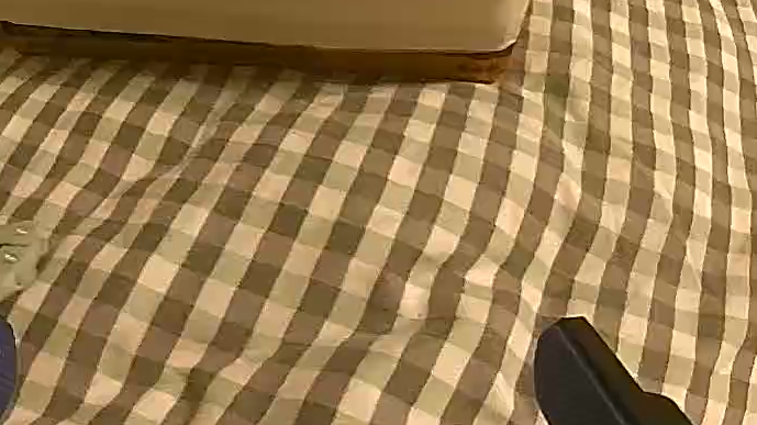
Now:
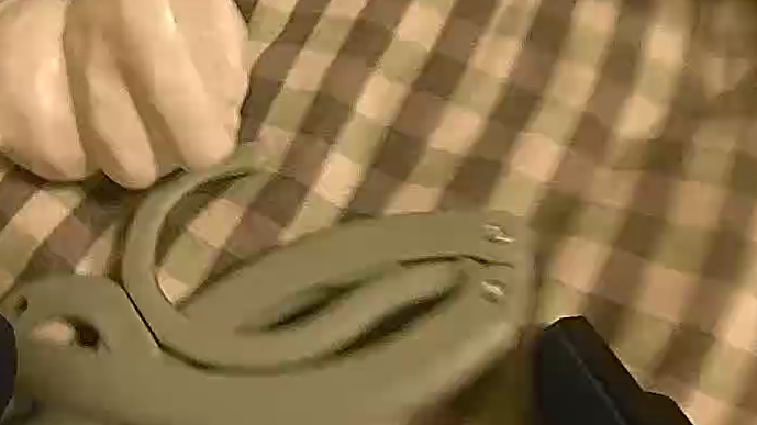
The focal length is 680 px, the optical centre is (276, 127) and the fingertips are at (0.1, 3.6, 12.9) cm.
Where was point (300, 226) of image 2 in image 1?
out of view
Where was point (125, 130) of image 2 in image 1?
out of view
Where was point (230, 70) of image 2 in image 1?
out of view
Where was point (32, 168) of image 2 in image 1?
out of view
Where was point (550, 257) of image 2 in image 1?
[57, 246]
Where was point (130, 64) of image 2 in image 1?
out of view
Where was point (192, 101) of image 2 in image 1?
out of view
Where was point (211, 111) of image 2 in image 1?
out of view
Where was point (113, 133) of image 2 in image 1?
out of view
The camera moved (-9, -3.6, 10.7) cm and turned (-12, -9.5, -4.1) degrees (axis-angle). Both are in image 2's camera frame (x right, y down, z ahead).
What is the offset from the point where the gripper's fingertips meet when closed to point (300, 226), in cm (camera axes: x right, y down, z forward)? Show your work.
Same point in image 1: out of view, so can't triangulate
Depth by eye ≈ 14.0 cm
Right of the camera = (x − centre x) × depth ÷ focal length = (300 − 276) × 14.0 ÷ 680 = 0.5 cm
Down from the camera = (y − centre y) × depth ÷ focal length = (226 − 127) × 14.0 ÷ 680 = 2.0 cm
From the fingertips = (right, down, depth) − fingertips = (0.5, 2.0, 14.0) − (0.1, 3.6, 12.9) = (0.4, -1.6, 1.1) cm
If I closed now, would that point be between the fingertips? maybe
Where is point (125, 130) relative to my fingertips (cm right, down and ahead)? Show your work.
Same point in image 1: out of view, so can't triangulate
Depth by eye ≈ 13.0 cm
Right of the camera = (x − centre x) × depth ÷ focal length = (125 − 276) × 13.0 ÷ 680 = -2.9 cm
Down from the camera = (y − centre y) × depth ÷ focal length = (130 − 127) × 13.0 ÷ 680 = 0.1 cm
From the fingertips = (right, down, depth) − fingertips = (-2.9, 0.1, 13.0) − (0.1, 3.6, 12.9) = (-3.0, -3.5, 0.1) cm
If I closed now, would that point be between the fingertips? no
